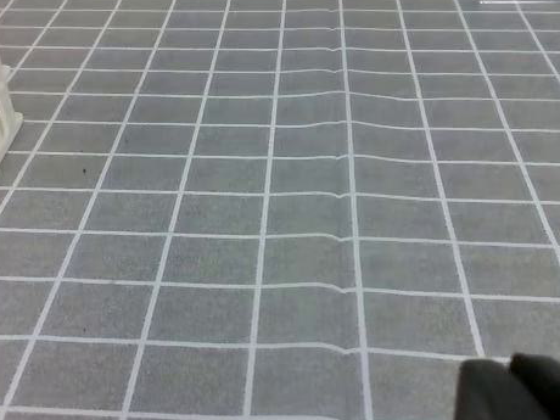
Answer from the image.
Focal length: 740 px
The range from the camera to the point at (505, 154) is 44.1cm.
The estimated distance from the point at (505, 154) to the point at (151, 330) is 23.8cm.
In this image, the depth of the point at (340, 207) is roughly 39.4cm.
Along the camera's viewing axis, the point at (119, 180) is 41.3cm out.
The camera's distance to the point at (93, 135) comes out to 45.5cm.
